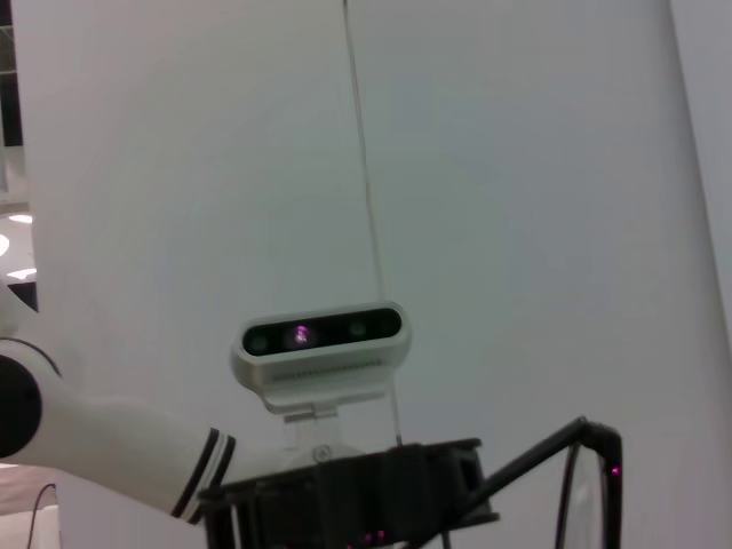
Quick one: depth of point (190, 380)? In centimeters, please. About 77.4 cm from the camera.
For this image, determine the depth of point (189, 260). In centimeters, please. Roughly 78.0 cm.
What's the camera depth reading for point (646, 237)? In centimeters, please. Looks like 82.1 cm.
